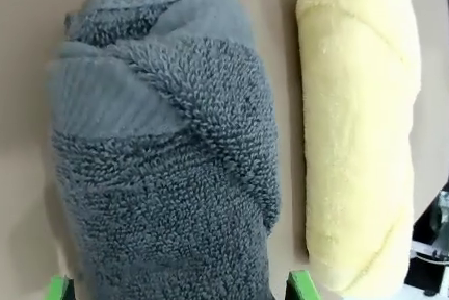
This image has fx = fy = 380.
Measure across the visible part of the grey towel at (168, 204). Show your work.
Physical size ≈ 7.0 cm
Endpoints: (63, 213), (280, 195)
Apparent size = sqrt((280 - 63)^2 + (213 - 195)^2) = 218 px
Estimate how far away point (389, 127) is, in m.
0.196
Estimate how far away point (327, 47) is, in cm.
19.7
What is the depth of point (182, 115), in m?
0.092
